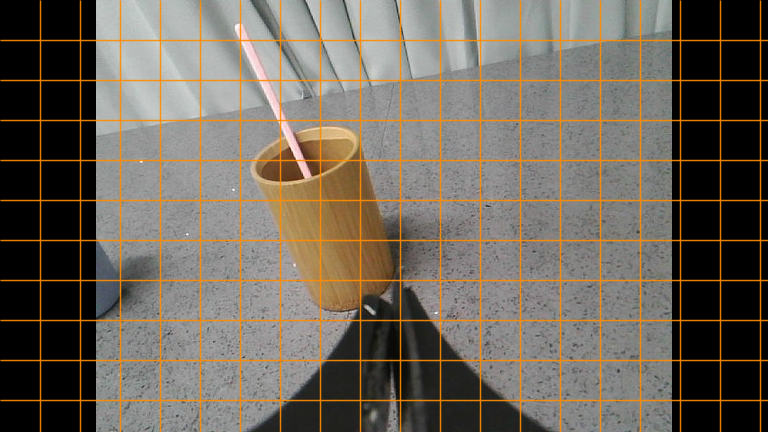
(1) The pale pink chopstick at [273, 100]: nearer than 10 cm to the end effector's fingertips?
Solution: No.
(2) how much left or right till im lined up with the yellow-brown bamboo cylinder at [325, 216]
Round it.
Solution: The lateral move that lines the hand up with the yellow-brown bamboo cylinder at [325, 216] is 4 cm left.
